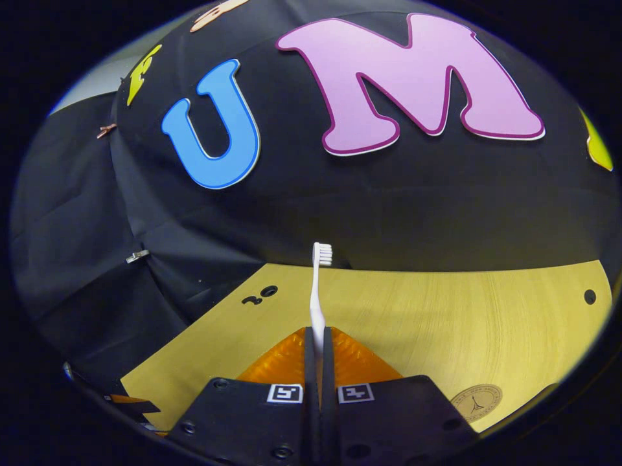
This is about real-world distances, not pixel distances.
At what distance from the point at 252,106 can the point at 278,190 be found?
20.0 cm

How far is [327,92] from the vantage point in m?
0.241

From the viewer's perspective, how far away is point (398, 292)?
0.386m

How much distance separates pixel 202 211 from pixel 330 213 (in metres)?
0.404

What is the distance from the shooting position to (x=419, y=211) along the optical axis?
1.027 feet

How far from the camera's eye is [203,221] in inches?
23.70

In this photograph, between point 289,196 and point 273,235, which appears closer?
point 289,196

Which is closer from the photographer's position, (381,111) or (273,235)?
(381,111)

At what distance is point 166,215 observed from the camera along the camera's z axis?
65.5 centimetres

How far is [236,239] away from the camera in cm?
60.2

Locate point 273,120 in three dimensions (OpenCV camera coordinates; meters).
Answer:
(-0.064, -0.220, 0.307)

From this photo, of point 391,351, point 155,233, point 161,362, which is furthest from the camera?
point 155,233

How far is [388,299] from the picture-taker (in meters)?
0.379

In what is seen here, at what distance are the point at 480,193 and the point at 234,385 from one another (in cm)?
37.3

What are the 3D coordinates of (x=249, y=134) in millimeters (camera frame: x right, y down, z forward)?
(-114, -209, 339)

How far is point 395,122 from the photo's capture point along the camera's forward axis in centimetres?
23.6

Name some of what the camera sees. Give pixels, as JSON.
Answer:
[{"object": "toothbrush", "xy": [317, 294]}]

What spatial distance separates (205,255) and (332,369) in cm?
74.6
